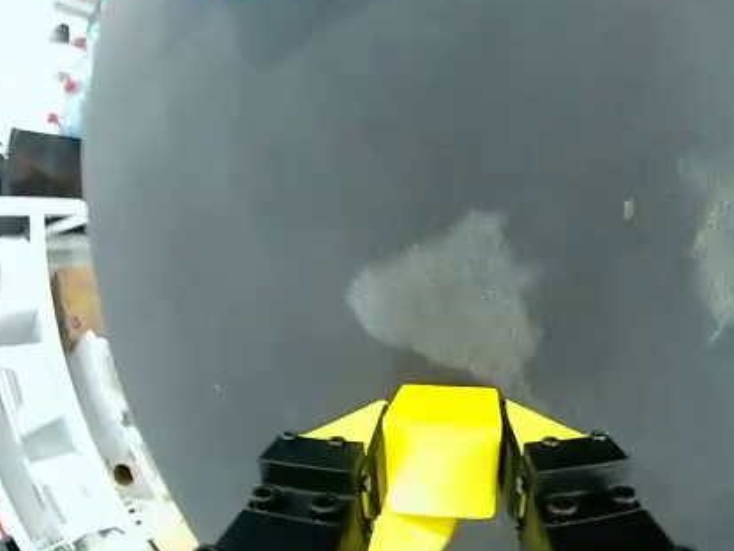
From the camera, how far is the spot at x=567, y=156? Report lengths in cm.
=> Roughly 9.5 cm from the viewpoint.
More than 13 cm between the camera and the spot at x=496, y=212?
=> No.
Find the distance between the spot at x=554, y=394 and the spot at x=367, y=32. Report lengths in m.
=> Around 0.146 m.
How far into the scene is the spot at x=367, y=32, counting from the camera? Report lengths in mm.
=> Approximately 120 mm.
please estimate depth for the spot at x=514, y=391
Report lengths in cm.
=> Estimated at 10.9 cm.
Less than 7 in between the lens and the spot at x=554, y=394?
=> Yes.
